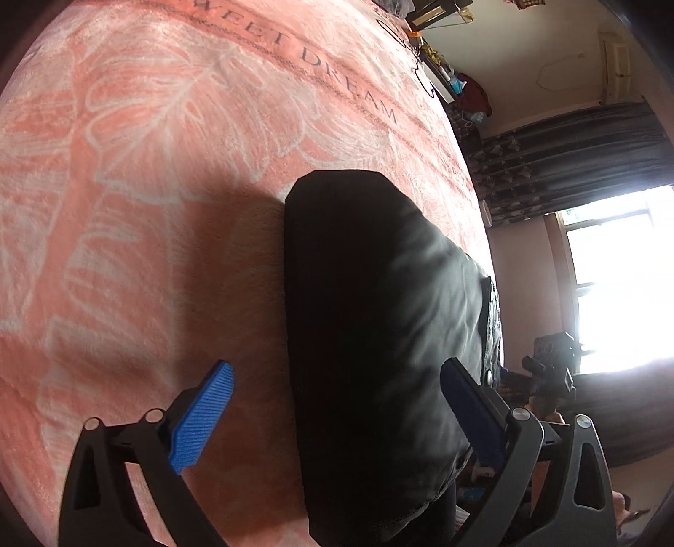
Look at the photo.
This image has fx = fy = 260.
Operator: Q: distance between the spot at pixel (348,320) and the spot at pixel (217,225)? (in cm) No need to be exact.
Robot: 10 centimeters
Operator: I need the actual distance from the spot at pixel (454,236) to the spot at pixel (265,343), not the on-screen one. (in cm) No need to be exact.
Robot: 44 centimeters
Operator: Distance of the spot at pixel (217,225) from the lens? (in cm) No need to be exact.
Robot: 15 centimeters
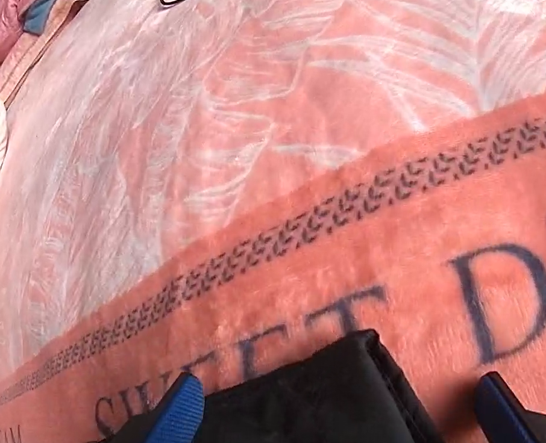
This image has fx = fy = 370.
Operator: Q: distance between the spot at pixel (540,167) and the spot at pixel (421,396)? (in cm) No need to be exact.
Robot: 9 centimeters
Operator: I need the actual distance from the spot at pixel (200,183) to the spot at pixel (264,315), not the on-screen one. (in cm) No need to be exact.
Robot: 8 centimeters
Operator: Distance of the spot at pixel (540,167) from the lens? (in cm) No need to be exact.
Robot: 11 centimeters
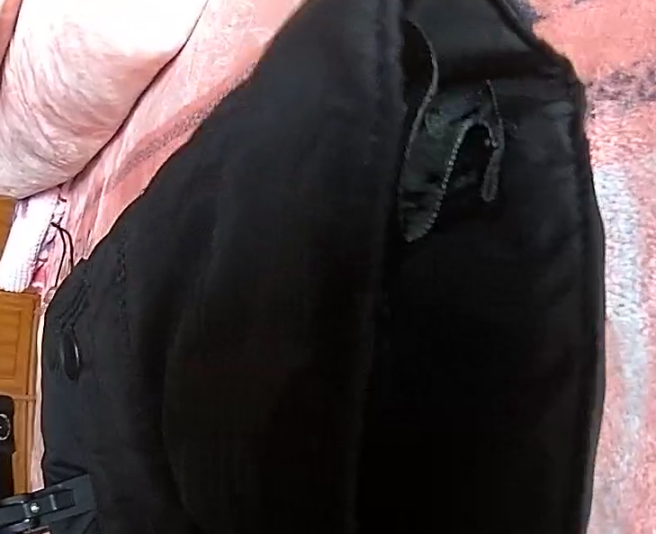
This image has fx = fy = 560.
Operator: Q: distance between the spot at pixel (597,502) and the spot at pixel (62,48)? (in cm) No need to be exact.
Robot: 55 centimeters
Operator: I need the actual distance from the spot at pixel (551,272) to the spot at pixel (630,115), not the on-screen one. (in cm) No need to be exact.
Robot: 5 centimeters
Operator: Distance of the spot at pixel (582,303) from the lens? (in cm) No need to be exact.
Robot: 11 centimeters
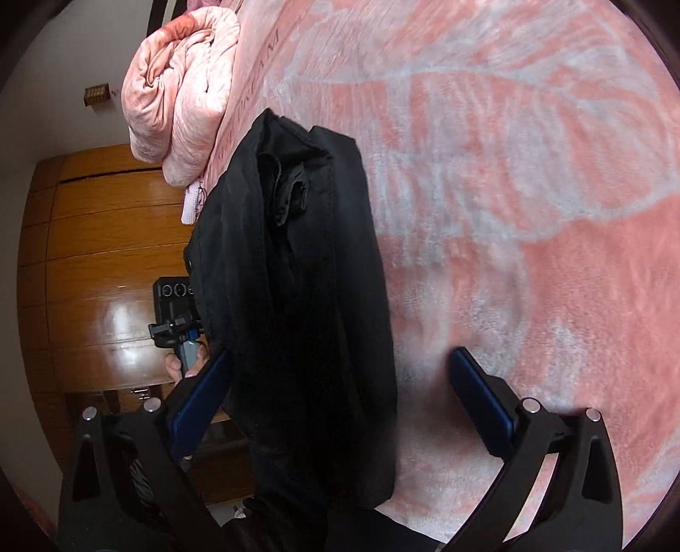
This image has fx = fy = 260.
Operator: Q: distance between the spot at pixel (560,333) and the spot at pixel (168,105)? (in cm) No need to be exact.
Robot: 91 centimeters
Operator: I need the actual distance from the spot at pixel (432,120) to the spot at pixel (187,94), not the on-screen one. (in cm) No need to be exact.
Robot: 78 centimeters
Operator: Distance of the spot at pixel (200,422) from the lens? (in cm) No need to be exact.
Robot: 7 centimeters
